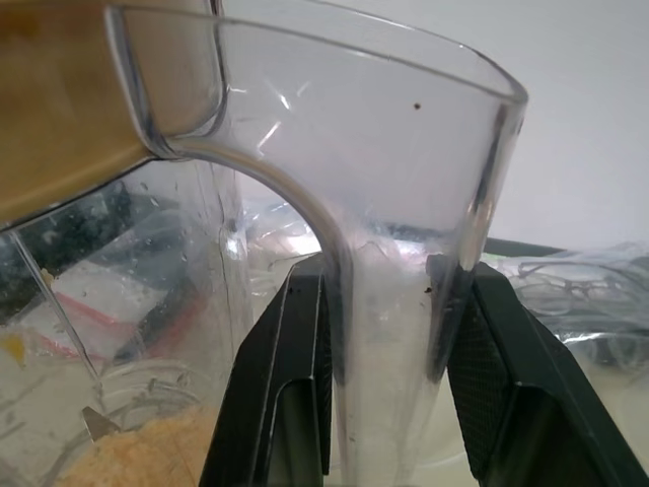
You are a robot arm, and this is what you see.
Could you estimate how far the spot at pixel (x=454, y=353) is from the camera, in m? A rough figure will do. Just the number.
0.08
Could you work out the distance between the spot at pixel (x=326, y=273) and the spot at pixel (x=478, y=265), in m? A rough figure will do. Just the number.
0.03
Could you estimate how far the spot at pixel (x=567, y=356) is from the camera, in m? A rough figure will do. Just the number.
0.06
